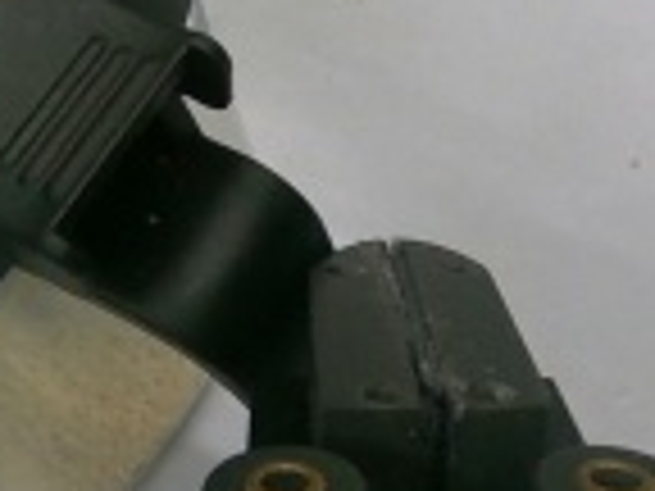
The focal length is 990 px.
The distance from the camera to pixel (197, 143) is nine centimetres.
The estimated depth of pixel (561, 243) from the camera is sixteen centimetres.
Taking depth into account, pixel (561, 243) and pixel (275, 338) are nine centimetres apart.
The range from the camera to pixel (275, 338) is nine centimetres.
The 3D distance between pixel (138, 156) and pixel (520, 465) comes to five centimetres.
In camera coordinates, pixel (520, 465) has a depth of eight centimetres.
